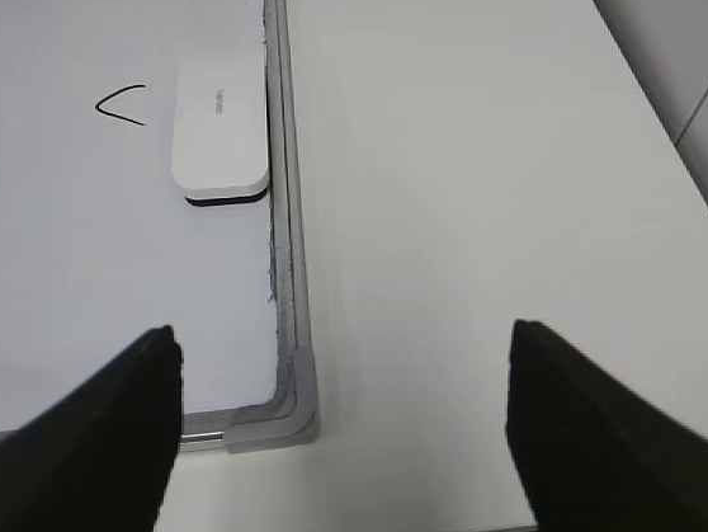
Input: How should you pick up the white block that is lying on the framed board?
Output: Grip it gently across its narrower sides and lift it straight up so it doesn't scrape the board.
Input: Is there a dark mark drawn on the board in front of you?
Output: Yes, there is a thin dark mark on the board.
Input: More than 0.77 meters between the camera and the white table near x=473, y=208? Yes or no?
Output: No.
Input: Find the real distance, not the image one, between the white table near x=473, y=208 and pixel x=185, y=343. Use a full sentence.
Output: As the crow flies, the white table near x=473, y=208 to pixel x=185, y=343 is 0.200 meters.
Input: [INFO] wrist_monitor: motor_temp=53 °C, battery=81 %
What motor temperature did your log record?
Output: The log recorded a motor temperature of 53 °C.
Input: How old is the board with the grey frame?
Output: I can't tell from a photo.
